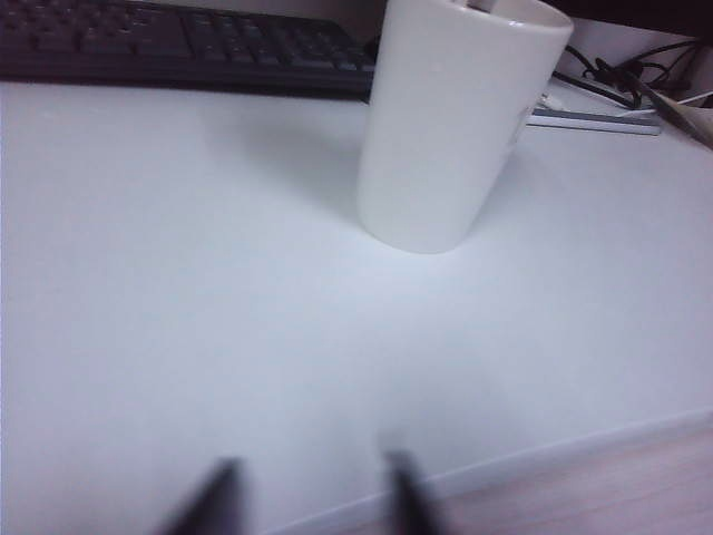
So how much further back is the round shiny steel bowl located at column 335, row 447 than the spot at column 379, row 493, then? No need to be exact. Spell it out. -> Round shiny steel bowl not found.
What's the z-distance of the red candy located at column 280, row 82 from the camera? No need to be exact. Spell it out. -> Not in view.
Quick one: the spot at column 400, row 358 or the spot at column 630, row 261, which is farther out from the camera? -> The spot at column 630, row 261.
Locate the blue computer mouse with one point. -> Blue computer mouse not visible.
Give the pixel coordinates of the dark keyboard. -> column 167, row 44
